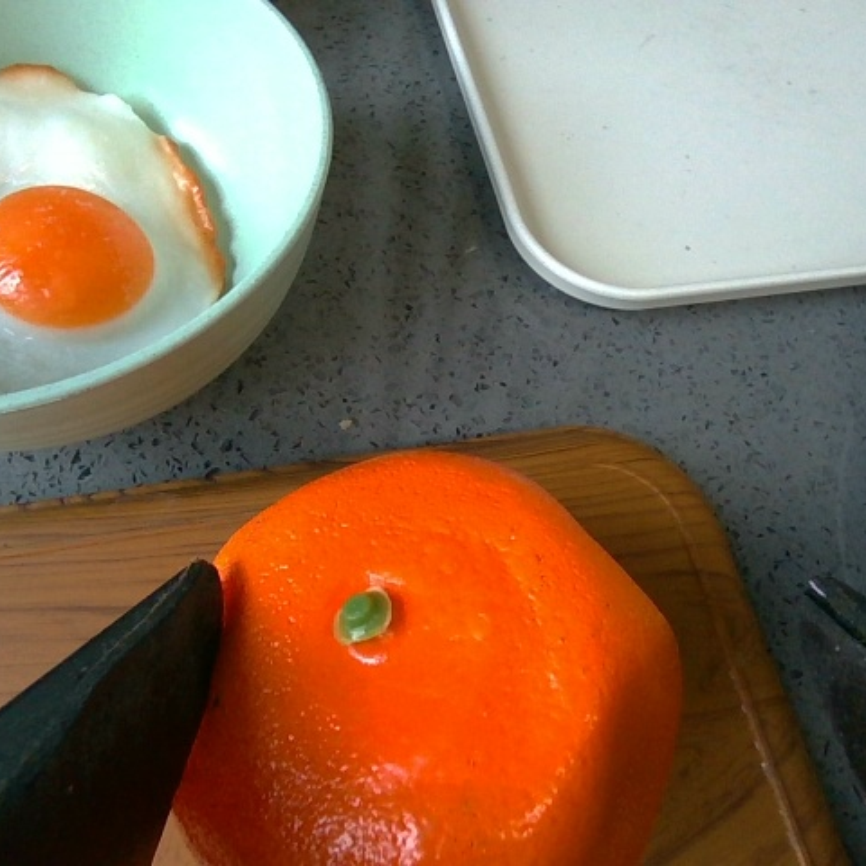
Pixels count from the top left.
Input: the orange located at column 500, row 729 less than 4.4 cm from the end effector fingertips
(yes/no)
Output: Yes.
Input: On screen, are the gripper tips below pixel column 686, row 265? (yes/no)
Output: Yes.
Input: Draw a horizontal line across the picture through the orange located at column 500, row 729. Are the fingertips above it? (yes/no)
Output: Yes.
